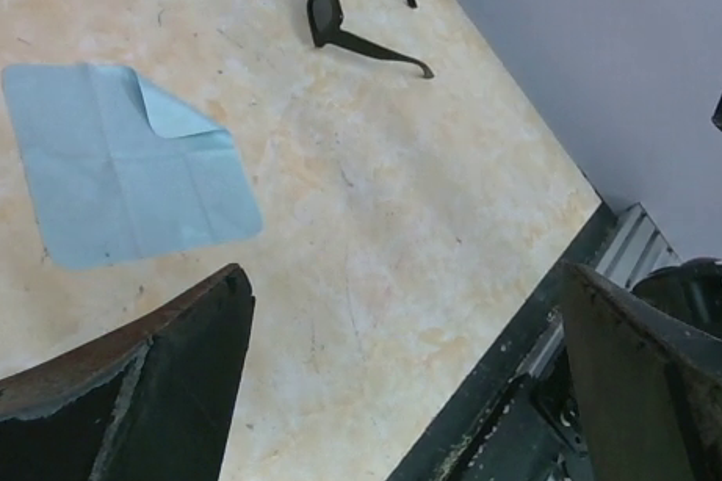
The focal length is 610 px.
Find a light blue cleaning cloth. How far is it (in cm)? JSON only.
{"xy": [135, 176], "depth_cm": 38.4}
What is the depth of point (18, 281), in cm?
31.5
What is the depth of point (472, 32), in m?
0.76
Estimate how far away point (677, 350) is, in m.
0.09
